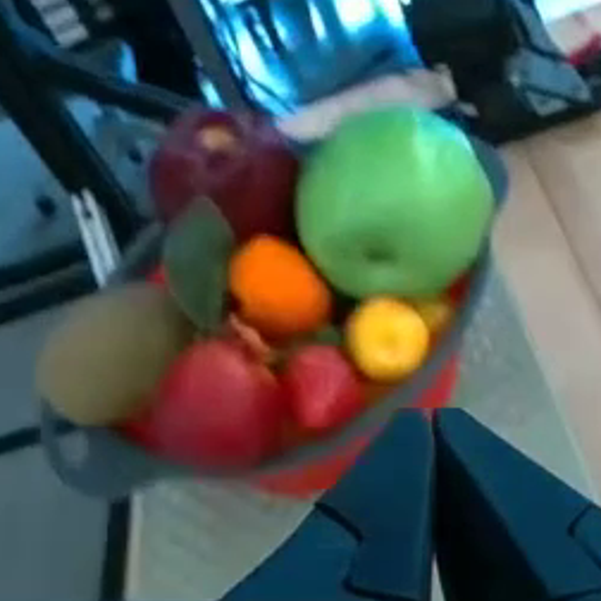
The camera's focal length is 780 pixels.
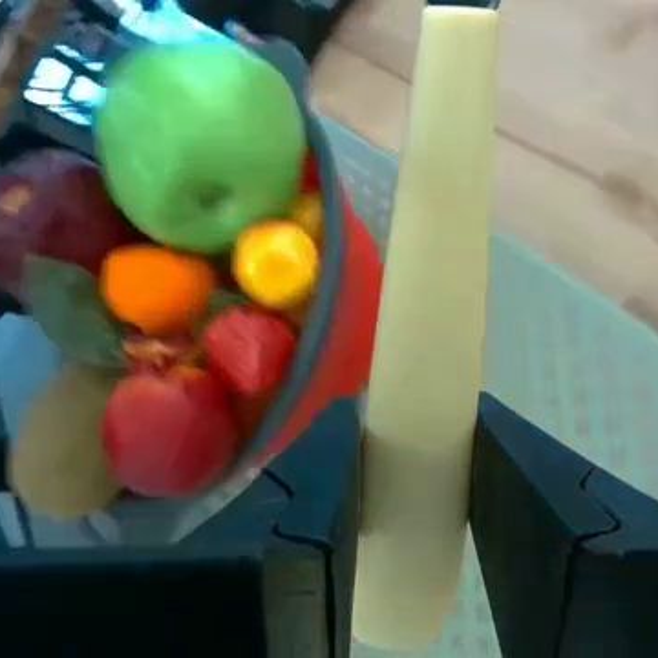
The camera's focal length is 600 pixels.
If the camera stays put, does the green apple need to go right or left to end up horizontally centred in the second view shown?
right
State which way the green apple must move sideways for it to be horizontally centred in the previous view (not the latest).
left
